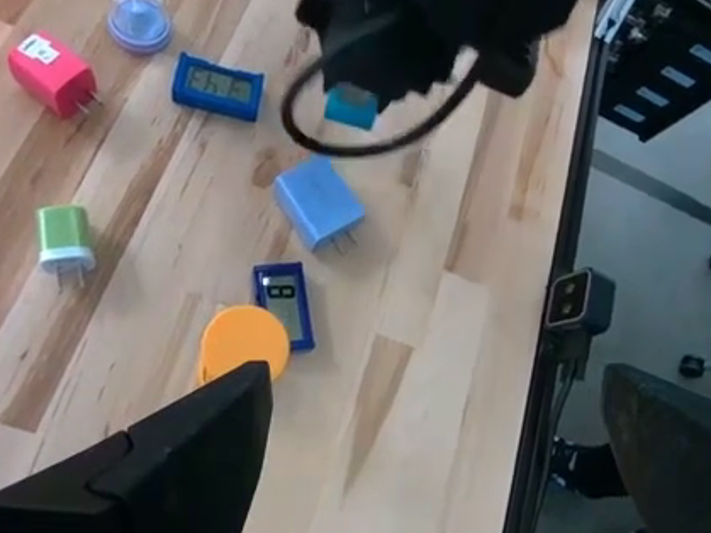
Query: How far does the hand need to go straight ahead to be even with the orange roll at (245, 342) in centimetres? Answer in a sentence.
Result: The axial distance from the jaws to the orange roll at (245, 342) is 15.8 centimeters.
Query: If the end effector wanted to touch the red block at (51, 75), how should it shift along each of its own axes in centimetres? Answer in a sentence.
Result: Your fingertips get to the red block at (51, 75) if you move the hand 22.2 centimeters to the left, 7.0 centimeters up and 27.8 centimeters forward.
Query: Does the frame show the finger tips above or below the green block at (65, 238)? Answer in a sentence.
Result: The finger tips appear below the green block at (65, 238) in the frame.
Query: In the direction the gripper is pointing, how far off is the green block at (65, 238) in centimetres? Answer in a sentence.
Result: The approach-axis offset between the TCP and the green block at (65, 238) is 22.4 centimeters.
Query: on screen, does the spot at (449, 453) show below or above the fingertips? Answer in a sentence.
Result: In the image, the spot at (449, 453) is below the fingertips.
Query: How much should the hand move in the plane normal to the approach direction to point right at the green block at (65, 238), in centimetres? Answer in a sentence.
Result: Move the gripper 20.2 centimeters to the left and 2.4 centimeters down.
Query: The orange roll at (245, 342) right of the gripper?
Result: nope
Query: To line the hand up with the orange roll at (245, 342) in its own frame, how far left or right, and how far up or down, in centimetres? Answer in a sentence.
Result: The gripper should go 8.0 centimeters to the left and 6.1 centimeters down.
